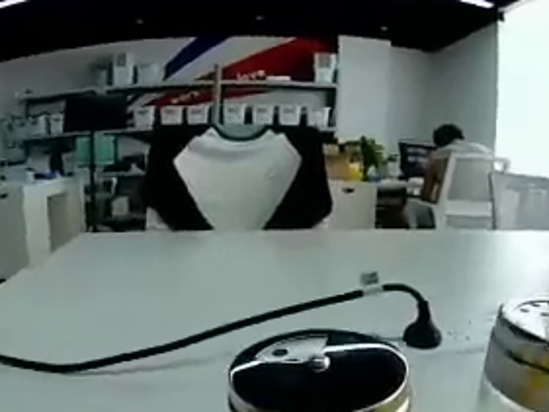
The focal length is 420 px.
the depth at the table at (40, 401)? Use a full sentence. From where the picture was taken, the table at (40, 401) is about 248mm away.
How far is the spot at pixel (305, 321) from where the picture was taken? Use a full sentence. The estimated depth of the spot at pixel (305, 321) from the camera is 413mm.
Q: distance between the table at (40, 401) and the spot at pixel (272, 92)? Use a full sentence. Taking depth into account, the table at (40, 401) and the spot at pixel (272, 92) are 4744mm apart.
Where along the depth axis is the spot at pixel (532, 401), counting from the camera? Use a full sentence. The distance from the camera to the spot at pixel (532, 401) is 96mm.
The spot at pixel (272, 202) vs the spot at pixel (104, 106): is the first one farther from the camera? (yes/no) no
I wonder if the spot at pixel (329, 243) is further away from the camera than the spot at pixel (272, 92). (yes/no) no
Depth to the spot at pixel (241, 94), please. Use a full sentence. The range from the camera to the spot at pixel (241, 94) is 4743mm.
